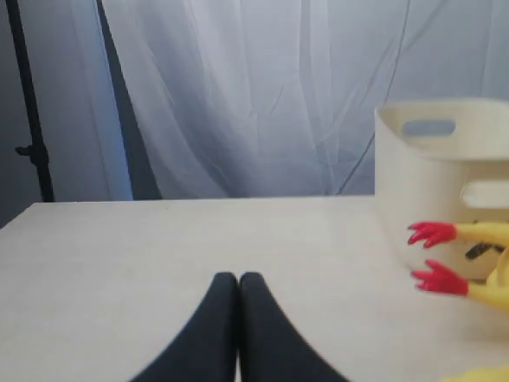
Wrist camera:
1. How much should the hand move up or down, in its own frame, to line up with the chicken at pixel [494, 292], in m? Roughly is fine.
down by 0.14 m
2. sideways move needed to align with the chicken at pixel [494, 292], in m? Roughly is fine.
right by 0.22 m
